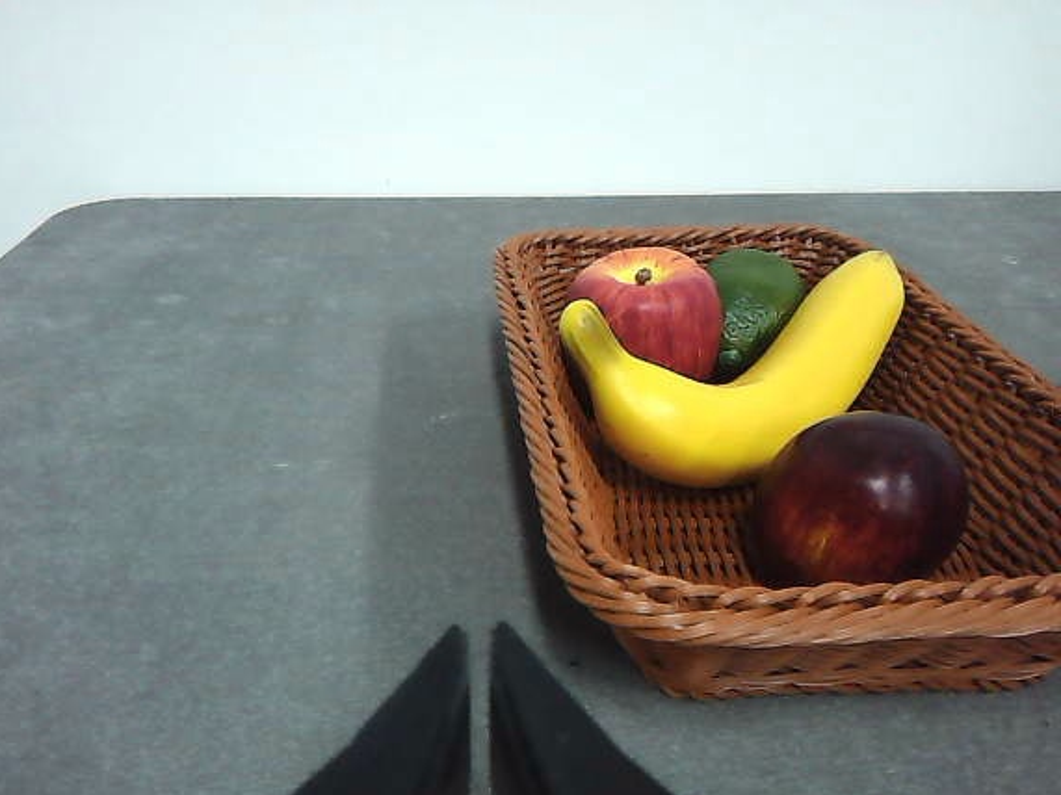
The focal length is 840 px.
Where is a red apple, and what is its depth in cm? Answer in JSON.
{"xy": [658, 301], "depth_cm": 34.3}
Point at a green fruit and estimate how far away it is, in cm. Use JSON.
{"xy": [760, 288], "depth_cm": 38.8}
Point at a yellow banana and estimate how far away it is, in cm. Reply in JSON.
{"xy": [692, 431], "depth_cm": 30.4}
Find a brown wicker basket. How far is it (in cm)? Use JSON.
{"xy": [645, 548], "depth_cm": 30.8}
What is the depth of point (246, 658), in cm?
27.4
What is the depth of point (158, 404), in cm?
40.8
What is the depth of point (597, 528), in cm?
24.4
